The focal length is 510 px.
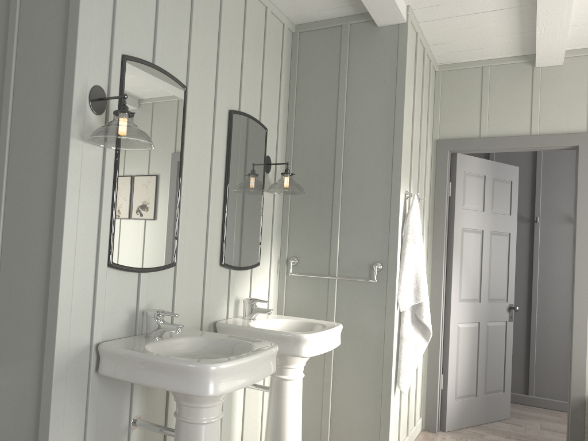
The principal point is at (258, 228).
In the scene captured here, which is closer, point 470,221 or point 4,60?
point 4,60

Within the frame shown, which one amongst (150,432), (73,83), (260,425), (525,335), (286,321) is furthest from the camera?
(525,335)

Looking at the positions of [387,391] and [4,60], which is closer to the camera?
[4,60]

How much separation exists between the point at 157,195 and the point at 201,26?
896mm

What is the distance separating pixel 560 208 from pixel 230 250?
3.47 metres

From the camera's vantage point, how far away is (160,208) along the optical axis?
2.21 m

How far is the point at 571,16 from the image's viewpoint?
9.97 ft

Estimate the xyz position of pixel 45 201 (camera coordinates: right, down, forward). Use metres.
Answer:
(-0.77, -0.10, 1.84)

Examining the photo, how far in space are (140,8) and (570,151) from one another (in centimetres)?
417

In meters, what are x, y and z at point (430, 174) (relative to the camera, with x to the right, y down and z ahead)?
(1.31, -0.41, 3.88)

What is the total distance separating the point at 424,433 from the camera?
12.3ft

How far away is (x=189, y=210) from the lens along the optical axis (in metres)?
2.43

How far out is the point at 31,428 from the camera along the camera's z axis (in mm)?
1799

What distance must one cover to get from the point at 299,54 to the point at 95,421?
2.53 meters

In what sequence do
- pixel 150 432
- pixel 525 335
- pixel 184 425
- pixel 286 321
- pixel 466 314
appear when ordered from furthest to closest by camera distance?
pixel 525 335, pixel 466 314, pixel 286 321, pixel 150 432, pixel 184 425

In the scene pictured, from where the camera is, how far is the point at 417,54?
3.26m

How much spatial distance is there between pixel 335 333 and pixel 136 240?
1164mm

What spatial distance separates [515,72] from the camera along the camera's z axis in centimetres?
367

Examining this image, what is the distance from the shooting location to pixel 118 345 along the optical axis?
189 centimetres

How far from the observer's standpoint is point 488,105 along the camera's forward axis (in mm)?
3740

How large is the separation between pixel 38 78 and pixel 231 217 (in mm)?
1189

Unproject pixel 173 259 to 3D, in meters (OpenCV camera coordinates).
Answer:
(-0.39, 0.14, 2.30)

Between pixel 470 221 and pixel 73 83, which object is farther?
pixel 470 221
